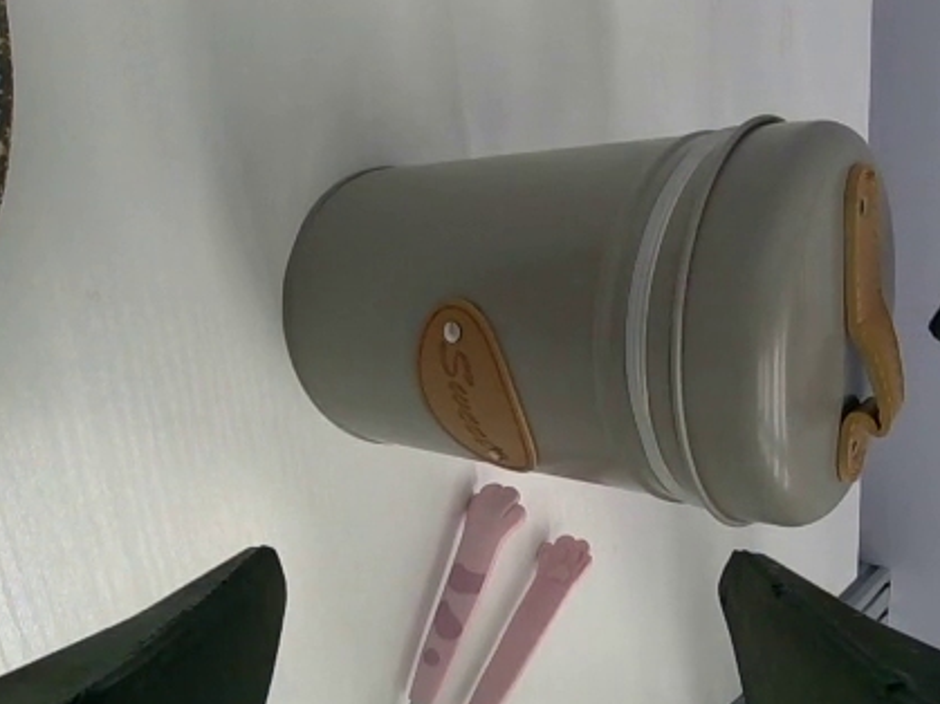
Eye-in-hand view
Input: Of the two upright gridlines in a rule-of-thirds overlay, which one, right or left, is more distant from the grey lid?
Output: Left
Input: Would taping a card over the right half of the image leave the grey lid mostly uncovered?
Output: No
